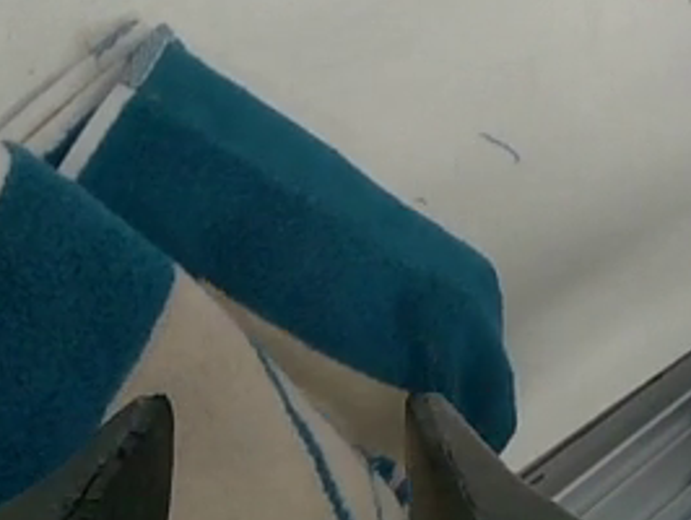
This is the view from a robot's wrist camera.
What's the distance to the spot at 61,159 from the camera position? 27.7 cm.
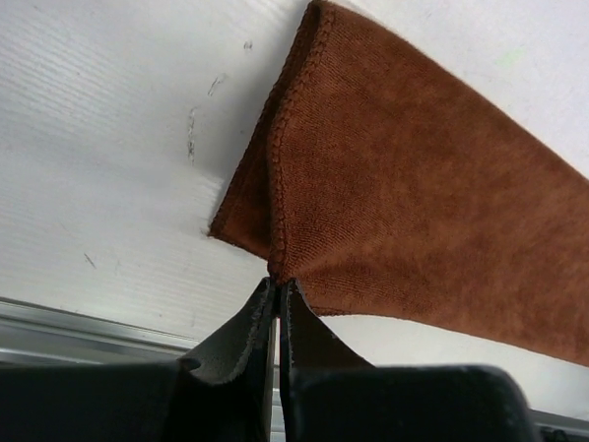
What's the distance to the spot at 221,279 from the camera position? 23.2 cm.
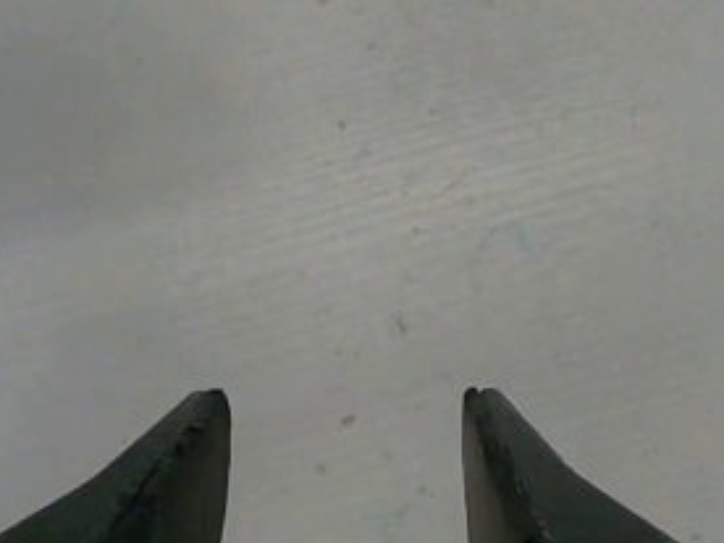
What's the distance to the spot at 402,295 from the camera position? 27.3 cm.
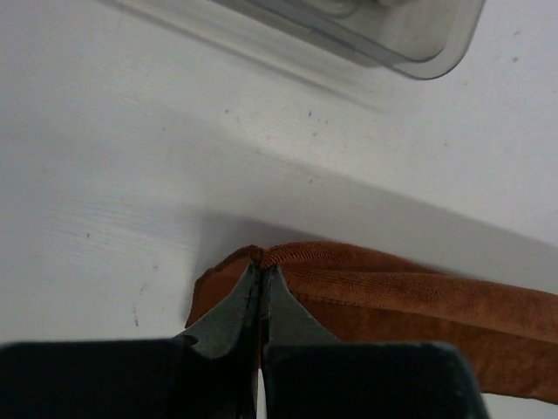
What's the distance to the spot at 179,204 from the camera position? 30.2 cm.
